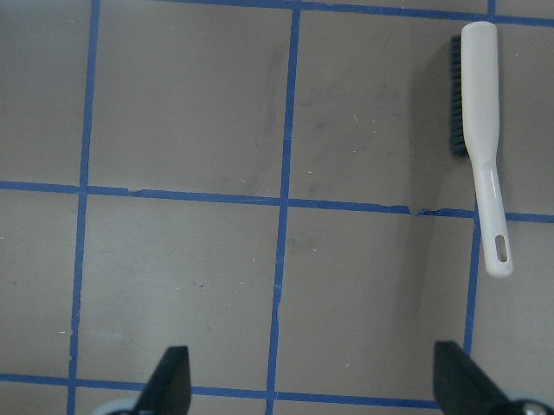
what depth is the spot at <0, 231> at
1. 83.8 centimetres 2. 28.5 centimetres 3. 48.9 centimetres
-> 3. 48.9 centimetres
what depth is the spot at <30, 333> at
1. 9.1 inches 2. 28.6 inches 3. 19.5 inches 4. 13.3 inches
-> 3. 19.5 inches
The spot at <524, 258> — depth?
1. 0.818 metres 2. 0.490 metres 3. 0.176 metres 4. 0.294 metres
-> 2. 0.490 metres
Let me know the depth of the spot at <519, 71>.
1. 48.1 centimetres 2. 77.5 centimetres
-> 1. 48.1 centimetres
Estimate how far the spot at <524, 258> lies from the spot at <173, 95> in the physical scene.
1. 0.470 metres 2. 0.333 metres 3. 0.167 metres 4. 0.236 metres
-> 1. 0.470 metres
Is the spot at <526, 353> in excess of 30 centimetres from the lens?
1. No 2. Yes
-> 2. Yes
